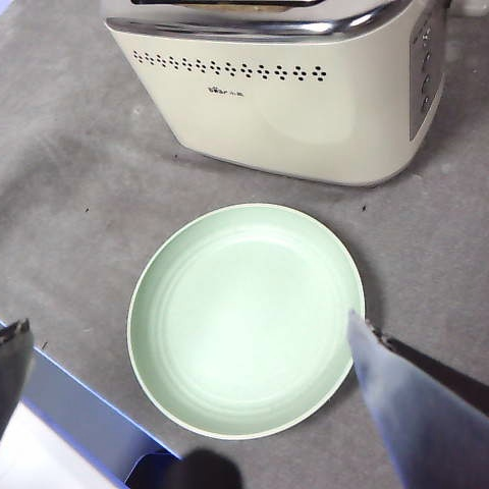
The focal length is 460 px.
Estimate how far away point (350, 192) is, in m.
0.416
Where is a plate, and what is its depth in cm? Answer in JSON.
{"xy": [248, 317], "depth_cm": 39.1}
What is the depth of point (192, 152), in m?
0.513
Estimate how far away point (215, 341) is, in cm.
39.1
